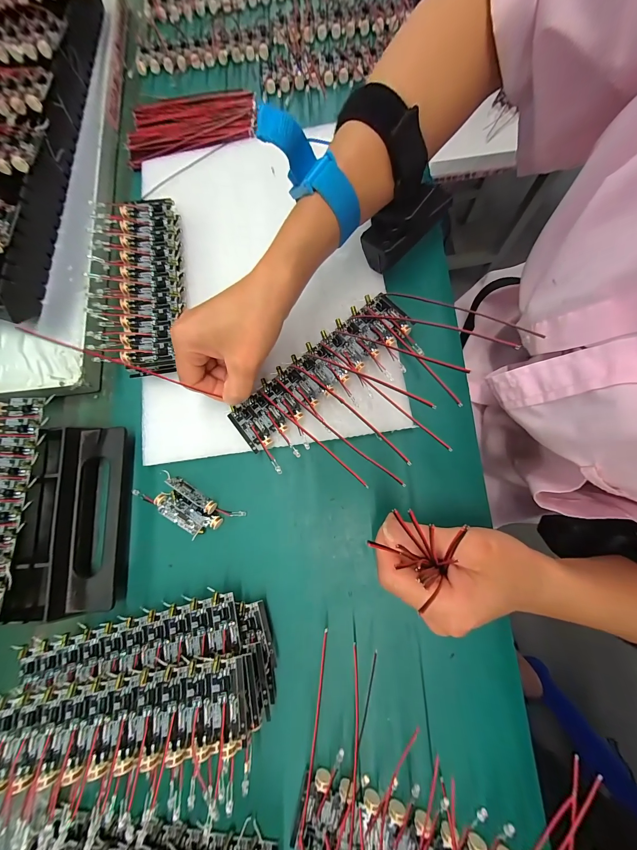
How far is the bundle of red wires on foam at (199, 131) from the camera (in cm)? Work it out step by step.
Edges: (128, 140), (254, 105)
True span: about 14.2 cm
Span in the image = sqrt((254 - 128)^2 + (140 - 105)^2) = 131 px
Focal length: about 290 px
Depth = focal length * true span / span in the image = 290 * 14.2 / 131 = 31.4 cm
